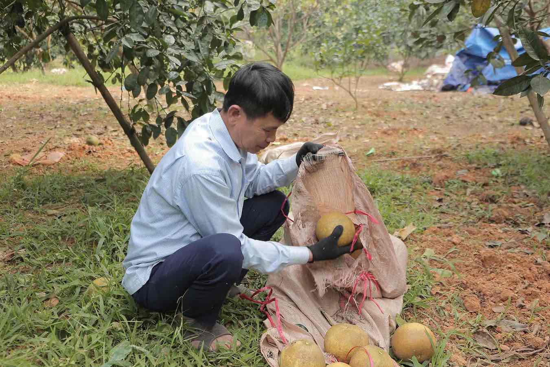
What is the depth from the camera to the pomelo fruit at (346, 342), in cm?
204.1
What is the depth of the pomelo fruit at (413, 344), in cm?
213.5
